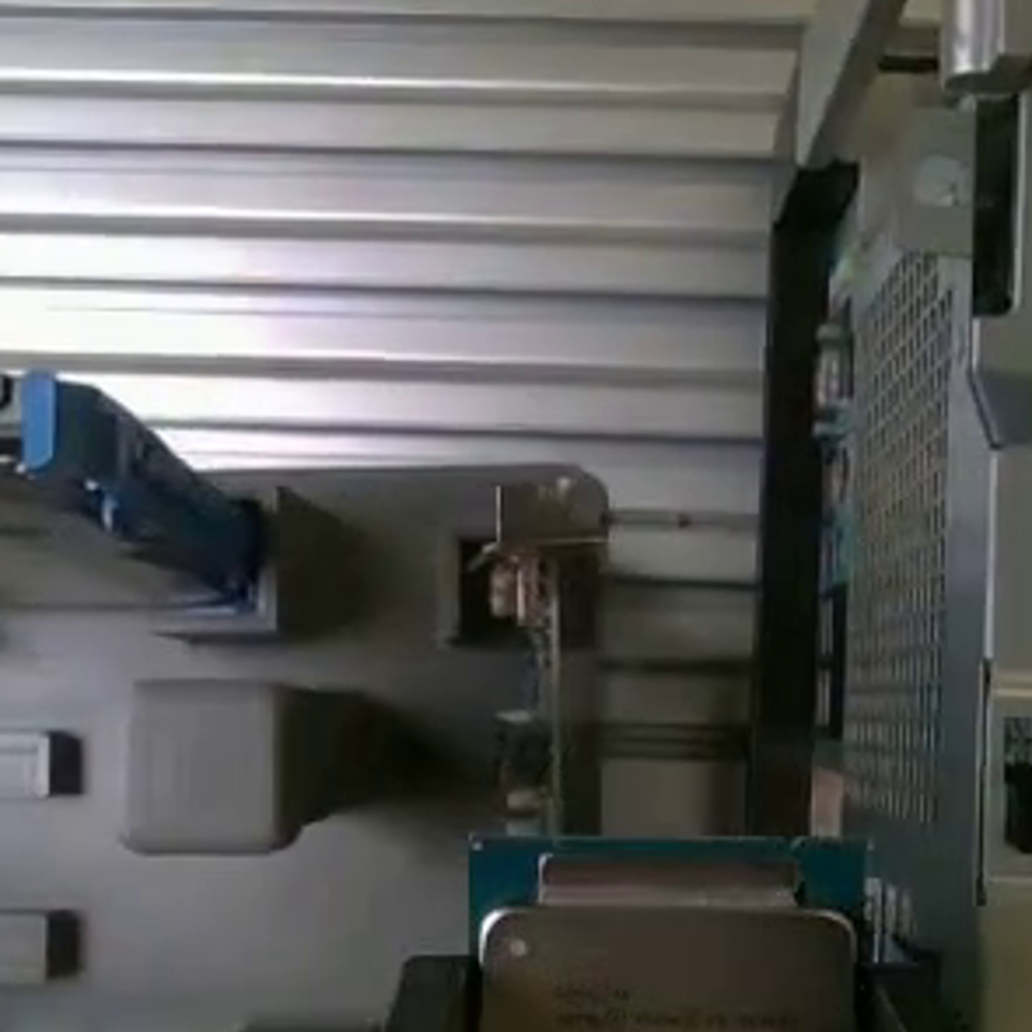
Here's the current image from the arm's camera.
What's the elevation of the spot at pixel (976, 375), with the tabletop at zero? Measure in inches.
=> It's 6.1 inches up.
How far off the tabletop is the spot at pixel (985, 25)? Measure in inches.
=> It's 6.4 inches up.
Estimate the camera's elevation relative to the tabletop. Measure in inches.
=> The camera is at 14.7 inches.
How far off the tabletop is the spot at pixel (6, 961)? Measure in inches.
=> It's 0.7 inches up.
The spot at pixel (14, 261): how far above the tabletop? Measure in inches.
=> Its height is 0.0 inches.
